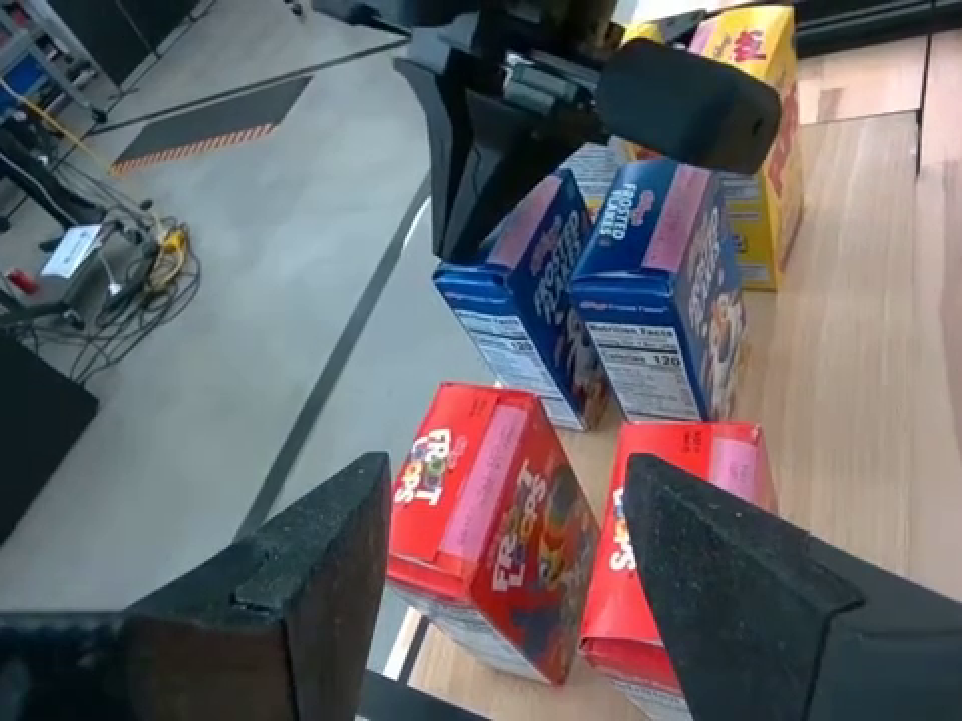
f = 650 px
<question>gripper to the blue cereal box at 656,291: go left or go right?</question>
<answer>Right</answer>
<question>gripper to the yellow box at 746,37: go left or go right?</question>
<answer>Right</answer>
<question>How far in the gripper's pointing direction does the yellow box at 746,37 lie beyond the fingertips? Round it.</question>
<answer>9 inches</answer>
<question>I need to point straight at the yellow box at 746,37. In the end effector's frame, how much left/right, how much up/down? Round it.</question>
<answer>Right 5 inches, up 4 inches</answer>
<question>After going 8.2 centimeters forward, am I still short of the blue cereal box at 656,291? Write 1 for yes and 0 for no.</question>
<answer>1</answer>
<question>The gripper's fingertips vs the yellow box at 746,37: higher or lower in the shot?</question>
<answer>Lower</answer>
